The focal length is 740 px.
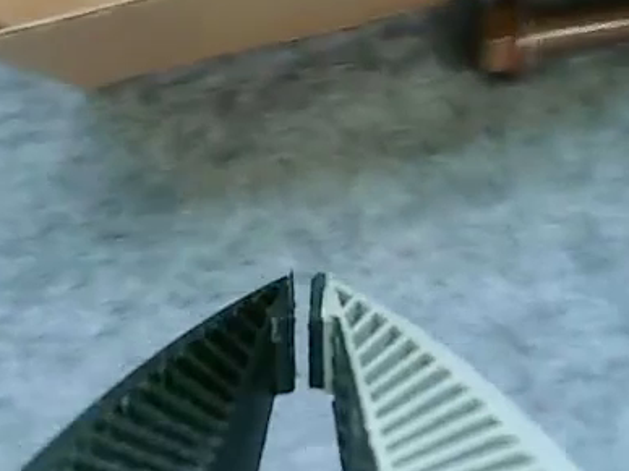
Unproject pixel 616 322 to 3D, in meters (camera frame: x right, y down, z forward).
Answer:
(0.069, 0.020, 0.169)

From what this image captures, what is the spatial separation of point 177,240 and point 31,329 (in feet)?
0.129

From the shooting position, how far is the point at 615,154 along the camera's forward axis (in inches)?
6.43

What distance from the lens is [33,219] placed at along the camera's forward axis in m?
0.168

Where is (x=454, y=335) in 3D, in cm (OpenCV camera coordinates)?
(3.2, 2.3, 17.1)

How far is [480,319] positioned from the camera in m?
0.170

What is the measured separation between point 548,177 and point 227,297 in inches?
3.07

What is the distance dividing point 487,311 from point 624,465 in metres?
0.048

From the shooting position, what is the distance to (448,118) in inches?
6.44

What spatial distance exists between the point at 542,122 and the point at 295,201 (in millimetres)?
58

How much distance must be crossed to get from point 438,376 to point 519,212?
3.05 inches

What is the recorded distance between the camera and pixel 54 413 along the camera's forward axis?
0.174m

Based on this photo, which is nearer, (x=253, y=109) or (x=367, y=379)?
(x=367, y=379)

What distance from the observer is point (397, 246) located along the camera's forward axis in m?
0.168

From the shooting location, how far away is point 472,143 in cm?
16.4

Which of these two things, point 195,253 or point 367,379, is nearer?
point 367,379

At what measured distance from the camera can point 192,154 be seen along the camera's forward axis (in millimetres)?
166

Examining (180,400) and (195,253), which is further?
(195,253)

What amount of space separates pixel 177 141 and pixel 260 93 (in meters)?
0.022

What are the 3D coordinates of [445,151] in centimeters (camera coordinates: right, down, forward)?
(2.9, -1.9, 16.5)

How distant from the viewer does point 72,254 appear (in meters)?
0.169
